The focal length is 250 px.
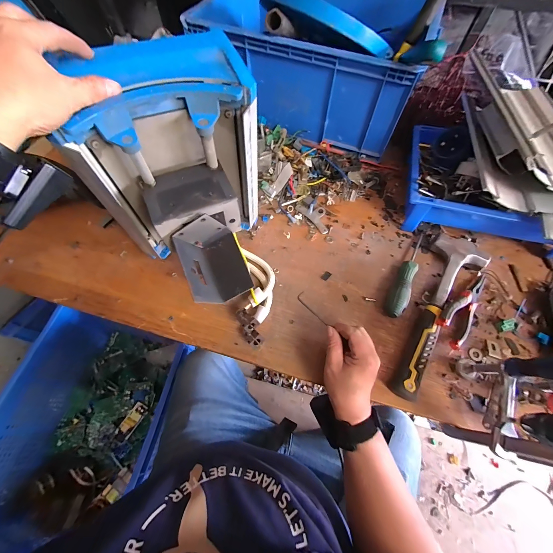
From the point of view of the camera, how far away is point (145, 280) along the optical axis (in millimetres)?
460

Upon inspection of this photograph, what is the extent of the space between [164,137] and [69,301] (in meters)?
0.334

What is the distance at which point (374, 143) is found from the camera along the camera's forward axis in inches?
21.54

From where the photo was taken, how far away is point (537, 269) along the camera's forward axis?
463 mm

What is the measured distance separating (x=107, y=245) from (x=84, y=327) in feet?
1.823

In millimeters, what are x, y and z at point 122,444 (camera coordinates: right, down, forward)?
(-468, 513, 773)

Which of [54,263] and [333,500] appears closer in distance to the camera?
[333,500]

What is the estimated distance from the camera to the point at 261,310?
42.3cm

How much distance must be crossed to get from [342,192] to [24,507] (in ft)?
3.753

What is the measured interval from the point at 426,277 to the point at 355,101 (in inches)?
14.34

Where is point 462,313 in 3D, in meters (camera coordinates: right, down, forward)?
(0.307, 0.062, 0.420)

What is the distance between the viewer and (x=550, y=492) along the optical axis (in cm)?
81.9

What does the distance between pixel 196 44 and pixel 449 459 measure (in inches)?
49.73

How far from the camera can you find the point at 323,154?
22.42 inches

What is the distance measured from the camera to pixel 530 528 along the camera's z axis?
774 millimetres

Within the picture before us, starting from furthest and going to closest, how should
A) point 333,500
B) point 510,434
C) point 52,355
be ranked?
point 52,355
point 333,500
point 510,434

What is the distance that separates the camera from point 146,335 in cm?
96.0

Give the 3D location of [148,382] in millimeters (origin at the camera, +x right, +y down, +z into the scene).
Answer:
(-427, 355, 849)

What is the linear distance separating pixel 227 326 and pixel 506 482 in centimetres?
110.1

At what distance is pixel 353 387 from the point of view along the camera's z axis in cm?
32.4

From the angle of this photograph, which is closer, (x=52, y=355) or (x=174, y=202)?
(x=174, y=202)

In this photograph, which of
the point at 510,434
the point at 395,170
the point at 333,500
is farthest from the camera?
the point at 395,170

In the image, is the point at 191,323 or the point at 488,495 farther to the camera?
the point at 488,495
